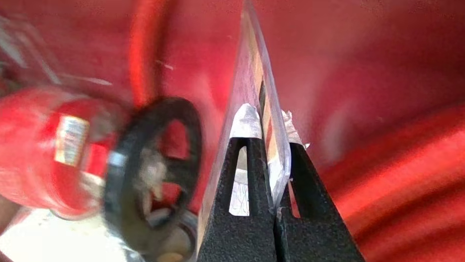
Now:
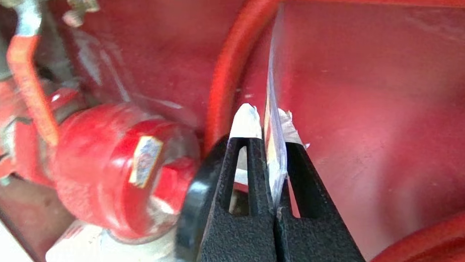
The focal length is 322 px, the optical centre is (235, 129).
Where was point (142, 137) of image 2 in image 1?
[65, 118]
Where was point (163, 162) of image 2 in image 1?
[90, 139]
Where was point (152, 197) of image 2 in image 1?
[85, 174]
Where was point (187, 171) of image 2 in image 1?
[117, 146]
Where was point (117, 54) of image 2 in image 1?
[35, 35]
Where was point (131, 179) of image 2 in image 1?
[60, 159]
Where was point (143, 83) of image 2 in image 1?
[68, 63]
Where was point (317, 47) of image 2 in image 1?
[223, 16]
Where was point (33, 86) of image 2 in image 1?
out of view
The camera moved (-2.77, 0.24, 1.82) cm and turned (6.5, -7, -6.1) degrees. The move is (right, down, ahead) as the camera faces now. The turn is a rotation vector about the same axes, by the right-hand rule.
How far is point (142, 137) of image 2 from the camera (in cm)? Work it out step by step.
In image 1: (65, 118)
Lens distortion: small
Corrected for the turn = (65, 118) rotated by (-6.5, 7, 6.1) degrees = (113, 139)
Parallax in x = 113 - 142 = -29 px
Pixels from centre = 113 - 235 = -122 px
Depth = (focal length * move right - pixels from centre * move ahead) / parallax = (322 * (-2.77) - (-122) * 1.82) / (-29) = (-891.94 - (-222.04)) / (-29) = -669.9 / (-29) = 23.1 cm
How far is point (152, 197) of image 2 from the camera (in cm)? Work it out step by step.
In image 1: (85, 174)
Lens distortion: small
Corrected for the turn = (85, 174) rotated by (-6.5, 7, 6.1) degrees = (122, 195)
Parallax in x = 122 - 152 = -30 px
Pixels from centre = 122 - 235 = -113 px
Depth = (focal length * move right - pixels from centre * move ahead) / parallax = (322 * (-2.77) - (-113) * 1.82) / (-30) = (-891.94 - (-205.66)) / (-30) = -686.28 / (-30) = 22.9 cm
